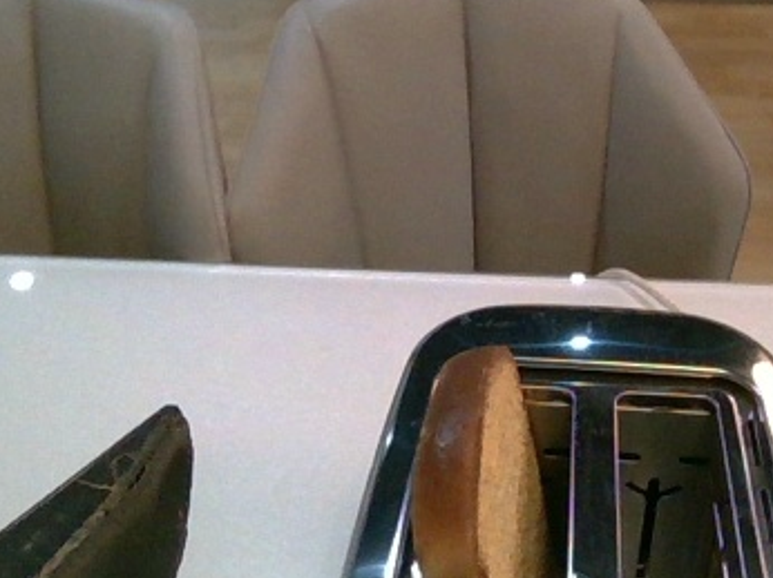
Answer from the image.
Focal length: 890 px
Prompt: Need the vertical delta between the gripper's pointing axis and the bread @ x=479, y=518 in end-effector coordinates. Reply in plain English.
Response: Roughly 0.114 m down.

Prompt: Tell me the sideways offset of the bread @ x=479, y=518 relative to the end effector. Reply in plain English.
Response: 0.009 m to the left, more or less.

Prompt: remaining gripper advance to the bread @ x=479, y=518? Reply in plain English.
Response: It's 0.094 m.

